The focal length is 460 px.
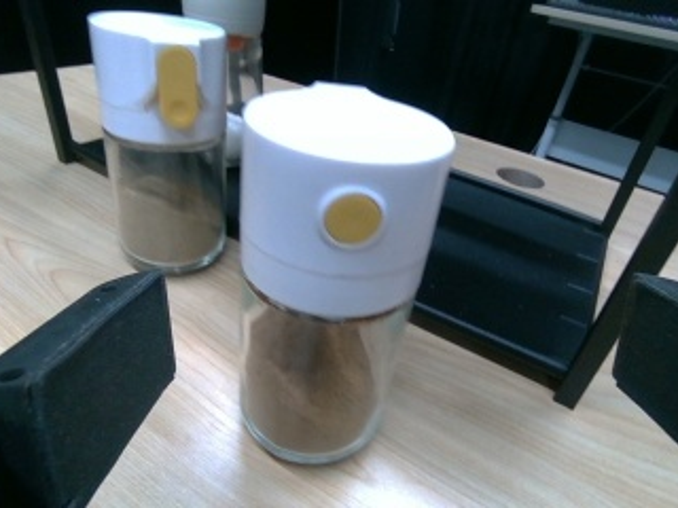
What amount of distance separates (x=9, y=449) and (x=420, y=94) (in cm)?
224.6

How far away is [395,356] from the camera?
0.539 ft

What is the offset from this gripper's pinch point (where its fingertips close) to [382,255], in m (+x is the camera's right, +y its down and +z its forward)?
(0.000, -0.006, 0.010)

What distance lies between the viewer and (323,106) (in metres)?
0.136

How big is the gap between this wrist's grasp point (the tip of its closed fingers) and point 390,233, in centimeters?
1.4

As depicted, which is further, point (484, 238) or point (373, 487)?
point (484, 238)

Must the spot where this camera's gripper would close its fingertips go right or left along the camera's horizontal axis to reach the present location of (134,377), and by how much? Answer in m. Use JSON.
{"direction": "left", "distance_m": 0.047}

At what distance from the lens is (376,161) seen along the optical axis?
106mm

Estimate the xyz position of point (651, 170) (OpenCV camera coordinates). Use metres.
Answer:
(1.116, -0.299, 1.602)

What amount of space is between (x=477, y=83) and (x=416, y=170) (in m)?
2.097

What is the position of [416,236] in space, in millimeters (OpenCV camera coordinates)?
(21, -5, 126)

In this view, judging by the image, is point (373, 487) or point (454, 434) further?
point (454, 434)

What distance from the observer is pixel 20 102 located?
0.465m

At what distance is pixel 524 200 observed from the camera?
38.4 cm

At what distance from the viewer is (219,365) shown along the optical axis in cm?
21.7

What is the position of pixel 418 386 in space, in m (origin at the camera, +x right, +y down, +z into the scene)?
(0.039, 0.064, 0.221)

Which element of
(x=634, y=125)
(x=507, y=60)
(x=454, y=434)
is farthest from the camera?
(x=507, y=60)

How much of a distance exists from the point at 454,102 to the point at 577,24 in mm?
739

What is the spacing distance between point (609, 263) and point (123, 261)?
1.116 ft

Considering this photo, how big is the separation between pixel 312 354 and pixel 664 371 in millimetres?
93

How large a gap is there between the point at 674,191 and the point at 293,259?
0.141m

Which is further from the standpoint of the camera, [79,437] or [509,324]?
[509,324]

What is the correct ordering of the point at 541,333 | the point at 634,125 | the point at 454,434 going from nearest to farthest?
the point at 454,434
the point at 541,333
the point at 634,125

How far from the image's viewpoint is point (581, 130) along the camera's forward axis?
1.658 meters

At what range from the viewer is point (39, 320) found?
0.741 ft

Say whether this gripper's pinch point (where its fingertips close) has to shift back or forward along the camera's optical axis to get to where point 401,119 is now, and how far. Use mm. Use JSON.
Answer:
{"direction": "forward", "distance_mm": 22}

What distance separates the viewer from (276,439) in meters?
0.171
